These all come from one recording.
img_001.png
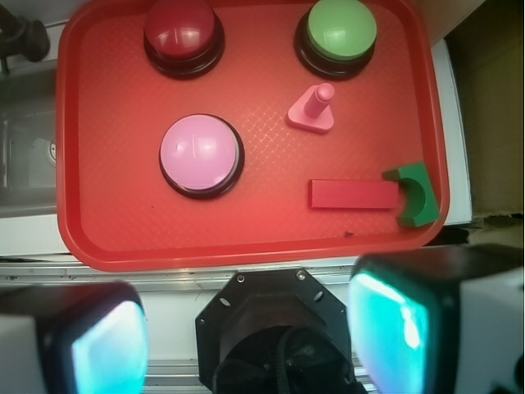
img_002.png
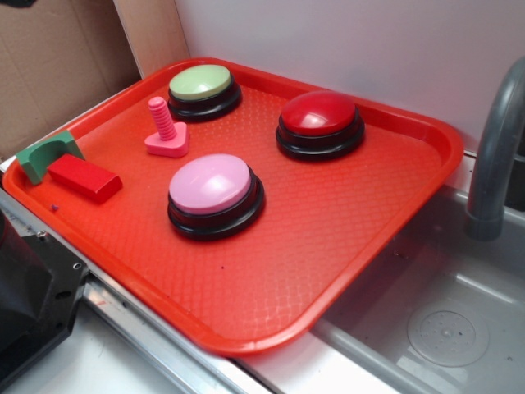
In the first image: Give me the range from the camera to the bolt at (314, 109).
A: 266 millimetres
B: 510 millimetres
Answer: A
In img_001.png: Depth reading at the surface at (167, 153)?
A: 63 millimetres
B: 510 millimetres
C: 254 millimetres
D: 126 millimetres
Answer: C
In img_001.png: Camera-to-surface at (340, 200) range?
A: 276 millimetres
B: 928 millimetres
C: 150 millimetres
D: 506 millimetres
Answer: A
